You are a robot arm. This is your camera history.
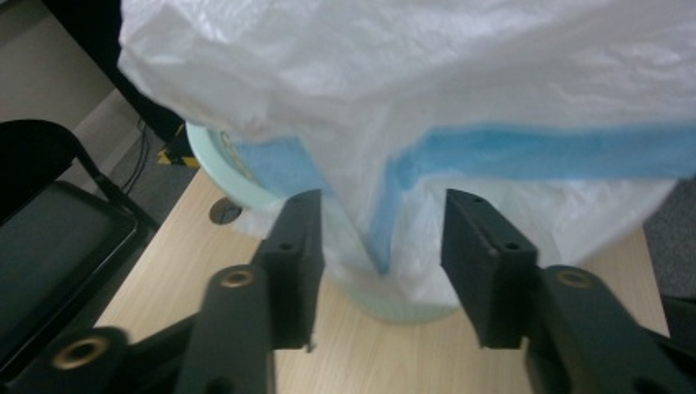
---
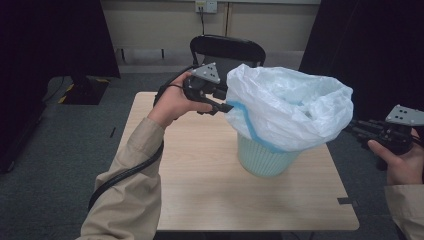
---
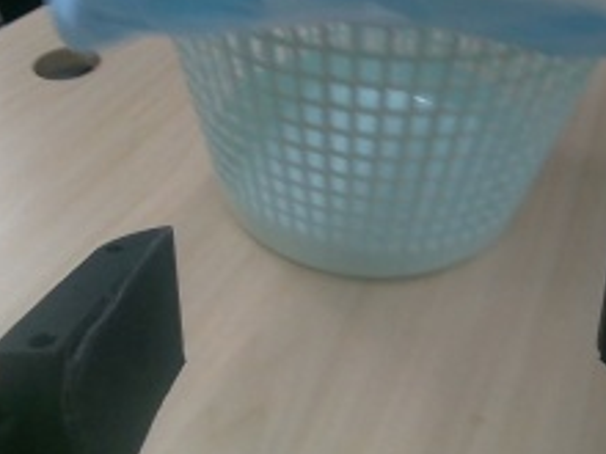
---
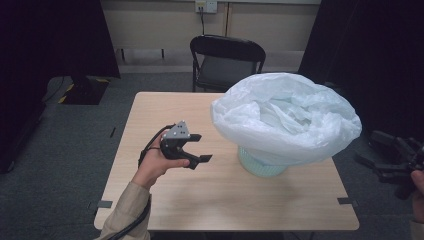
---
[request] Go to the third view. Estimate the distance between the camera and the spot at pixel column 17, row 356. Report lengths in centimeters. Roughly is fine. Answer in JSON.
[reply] {"answer_cm": 7}
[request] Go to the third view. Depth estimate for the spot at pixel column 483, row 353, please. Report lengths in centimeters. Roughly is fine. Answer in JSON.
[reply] {"answer_cm": 29}
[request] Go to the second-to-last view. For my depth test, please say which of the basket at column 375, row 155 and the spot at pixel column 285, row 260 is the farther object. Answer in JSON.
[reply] {"answer": "spot at pixel column 285, row 260"}
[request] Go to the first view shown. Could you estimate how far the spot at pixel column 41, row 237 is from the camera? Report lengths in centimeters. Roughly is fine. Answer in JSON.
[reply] {"answer_cm": 82}
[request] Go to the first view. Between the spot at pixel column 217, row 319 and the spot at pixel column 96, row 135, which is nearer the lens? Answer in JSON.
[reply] {"answer": "spot at pixel column 217, row 319"}
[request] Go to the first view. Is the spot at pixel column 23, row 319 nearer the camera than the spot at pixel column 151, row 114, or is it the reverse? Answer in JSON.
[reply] {"answer": "spot at pixel column 23, row 319"}
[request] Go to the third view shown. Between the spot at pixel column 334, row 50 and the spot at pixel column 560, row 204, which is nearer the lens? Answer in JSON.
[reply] {"answer": "spot at pixel column 334, row 50"}
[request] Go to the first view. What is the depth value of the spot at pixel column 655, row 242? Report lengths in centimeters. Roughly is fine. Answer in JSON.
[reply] {"answer_cm": 109}
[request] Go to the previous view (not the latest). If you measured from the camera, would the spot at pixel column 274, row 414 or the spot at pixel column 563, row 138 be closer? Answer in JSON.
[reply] {"answer": "spot at pixel column 274, row 414"}
